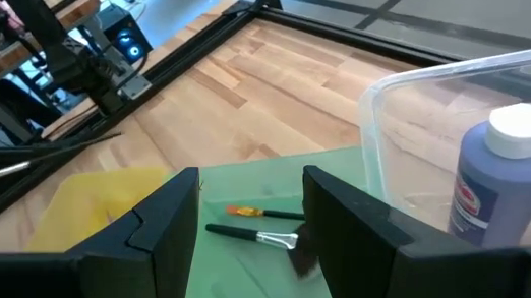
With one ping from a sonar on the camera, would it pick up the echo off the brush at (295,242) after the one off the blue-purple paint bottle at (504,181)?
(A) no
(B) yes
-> (B)
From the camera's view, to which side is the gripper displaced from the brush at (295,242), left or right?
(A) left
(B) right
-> (A)
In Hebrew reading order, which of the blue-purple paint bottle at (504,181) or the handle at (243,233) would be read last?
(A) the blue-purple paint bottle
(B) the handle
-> (B)
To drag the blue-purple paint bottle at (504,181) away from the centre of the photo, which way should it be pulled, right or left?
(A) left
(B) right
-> (B)
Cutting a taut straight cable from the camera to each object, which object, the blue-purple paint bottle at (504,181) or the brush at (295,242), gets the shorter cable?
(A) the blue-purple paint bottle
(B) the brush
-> (A)
